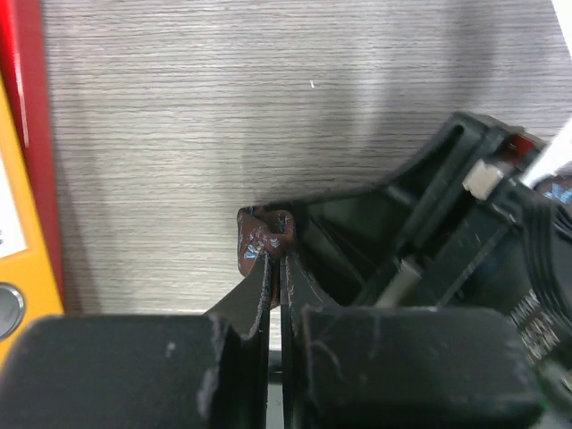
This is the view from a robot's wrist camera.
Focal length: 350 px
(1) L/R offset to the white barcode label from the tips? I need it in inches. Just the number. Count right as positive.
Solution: -5.3
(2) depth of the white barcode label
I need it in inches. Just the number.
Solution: 6.9
